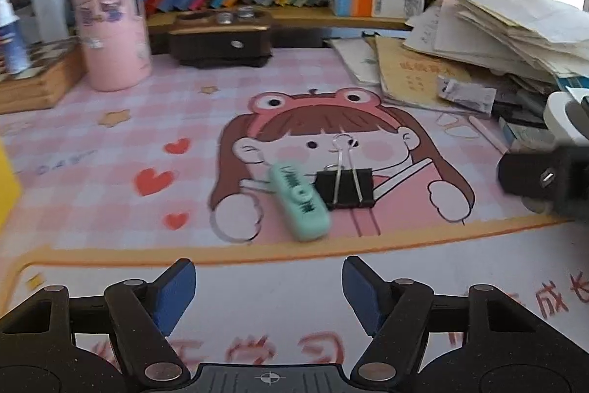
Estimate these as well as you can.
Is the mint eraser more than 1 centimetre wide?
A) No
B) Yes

B

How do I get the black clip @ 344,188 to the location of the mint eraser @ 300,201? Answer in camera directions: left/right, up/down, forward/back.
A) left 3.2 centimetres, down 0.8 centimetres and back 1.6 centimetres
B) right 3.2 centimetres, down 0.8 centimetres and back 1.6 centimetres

A

